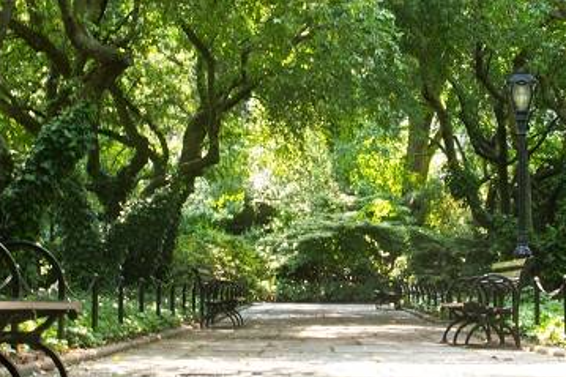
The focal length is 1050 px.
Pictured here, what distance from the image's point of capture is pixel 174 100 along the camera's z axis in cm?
2587

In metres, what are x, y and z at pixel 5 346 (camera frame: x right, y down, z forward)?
(-2.69, 1.53, 10.33)

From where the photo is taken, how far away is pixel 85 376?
9.31m

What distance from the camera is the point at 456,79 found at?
28348 mm

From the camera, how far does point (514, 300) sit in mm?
15596

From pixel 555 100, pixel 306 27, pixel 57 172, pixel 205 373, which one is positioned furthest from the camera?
pixel 555 100

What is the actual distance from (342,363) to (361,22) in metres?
10.9

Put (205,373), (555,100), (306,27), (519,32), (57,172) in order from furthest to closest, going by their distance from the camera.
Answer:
1. (555,100)
2. (519,32)
3. (306,27)
4. (57,172)
5. (205,373)

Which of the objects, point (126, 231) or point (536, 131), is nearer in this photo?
point (126, 231)

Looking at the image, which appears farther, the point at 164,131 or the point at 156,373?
the point at 164,131

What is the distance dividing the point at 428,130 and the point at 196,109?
35.1 ft

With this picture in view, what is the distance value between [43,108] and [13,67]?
3.76 ft

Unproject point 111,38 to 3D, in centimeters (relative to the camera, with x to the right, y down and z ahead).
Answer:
(-349, -304, 2130)

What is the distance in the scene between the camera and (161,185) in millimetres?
22668

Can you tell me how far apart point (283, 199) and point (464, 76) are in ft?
49.1

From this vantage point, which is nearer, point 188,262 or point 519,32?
point 519,32

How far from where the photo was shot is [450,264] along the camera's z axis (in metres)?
30.6

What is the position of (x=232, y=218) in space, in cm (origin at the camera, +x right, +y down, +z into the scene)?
(-222, 131, 4656)

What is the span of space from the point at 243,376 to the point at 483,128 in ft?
83.9

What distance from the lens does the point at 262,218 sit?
156ft

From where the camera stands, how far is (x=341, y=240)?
40.2 metres

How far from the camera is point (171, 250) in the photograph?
25.1 m

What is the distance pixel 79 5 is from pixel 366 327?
808 centimetres
